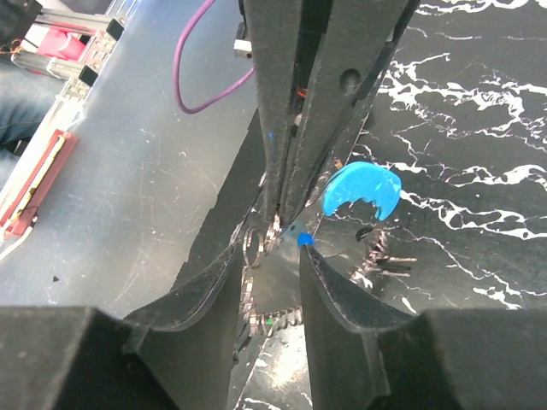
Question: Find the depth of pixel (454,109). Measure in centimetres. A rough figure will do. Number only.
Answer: 39

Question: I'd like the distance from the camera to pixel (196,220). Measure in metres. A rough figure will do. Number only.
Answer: 0.47

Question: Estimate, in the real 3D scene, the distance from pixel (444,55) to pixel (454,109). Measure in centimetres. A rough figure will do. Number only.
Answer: 8

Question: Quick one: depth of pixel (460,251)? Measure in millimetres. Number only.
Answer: 344

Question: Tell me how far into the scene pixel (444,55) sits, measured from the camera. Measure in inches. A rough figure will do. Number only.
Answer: 16

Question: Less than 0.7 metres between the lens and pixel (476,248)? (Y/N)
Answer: Y.

